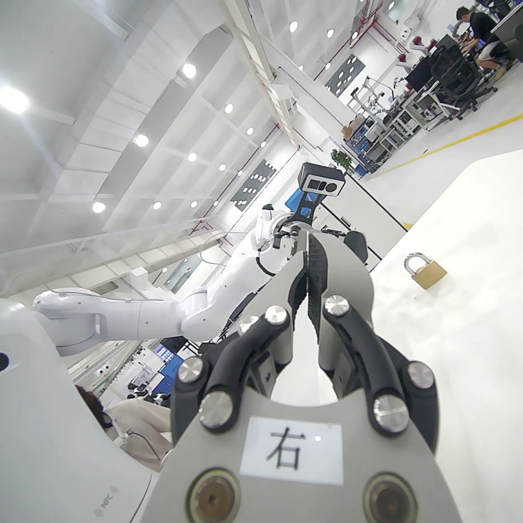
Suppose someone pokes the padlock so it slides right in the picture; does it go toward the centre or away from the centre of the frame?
away from the centre
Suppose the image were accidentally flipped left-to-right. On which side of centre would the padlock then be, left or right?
left
